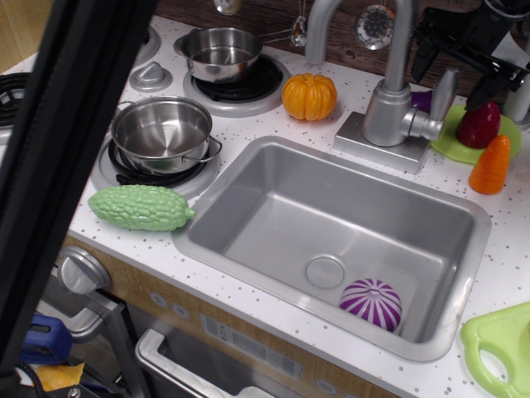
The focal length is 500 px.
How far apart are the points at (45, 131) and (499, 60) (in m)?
0.40
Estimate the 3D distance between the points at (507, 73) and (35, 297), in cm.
40.3
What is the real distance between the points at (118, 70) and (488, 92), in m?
0.38
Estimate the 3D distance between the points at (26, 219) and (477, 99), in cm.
40.9
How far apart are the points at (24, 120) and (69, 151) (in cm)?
1.7
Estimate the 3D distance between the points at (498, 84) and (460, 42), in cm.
5.0
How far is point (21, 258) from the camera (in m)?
0.17
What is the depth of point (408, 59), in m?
0.46
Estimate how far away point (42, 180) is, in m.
0.16
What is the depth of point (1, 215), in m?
0.17
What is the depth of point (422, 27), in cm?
43.5
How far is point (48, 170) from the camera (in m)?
0.16
